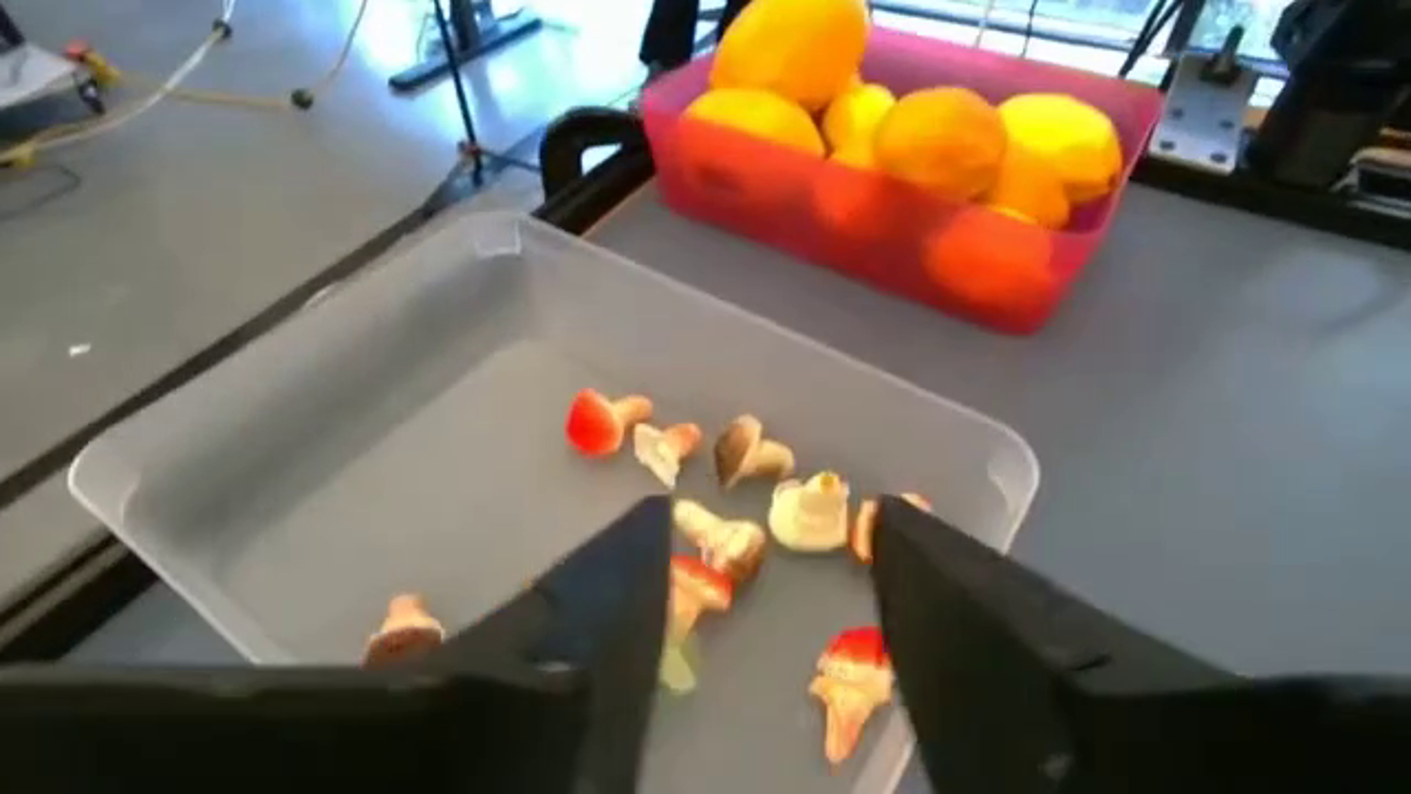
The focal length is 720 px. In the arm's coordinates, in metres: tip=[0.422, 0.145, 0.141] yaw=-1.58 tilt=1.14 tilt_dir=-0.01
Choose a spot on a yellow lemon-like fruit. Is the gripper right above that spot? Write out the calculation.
Yellow lemon-like fruit: at (1061, 129)
Spot straight below the gripper: below the picture
Gap right in the picture ≈ 0.179 m
Gap up in the picture ≈ 0.318 m
Picture right, in the arm's axes = (cos(yaw), sin(yaw)) = (cos(-1.58), sin(-1.58)) = (-0.009, -1.000)
Picture up, in the arm's axes = (-sin(yaw), cos(yaw)) = (1.000, -0.009)
Move = gap right × picture right + gap up × picture up = 0.179 × (-0.009, -1.000) + 0.318 × (1.000, -0.009) = (0.316, -0.182) m
New position = tip + move = (0.422, 0.145) + (0.316, -0.182) = (0.738, -0.037) m
Length of the move = √(0.316² + (-0.182)²) = 0.365 m
Lined up (within 0.02 m)? 0.365 ≥ 0.02, so no
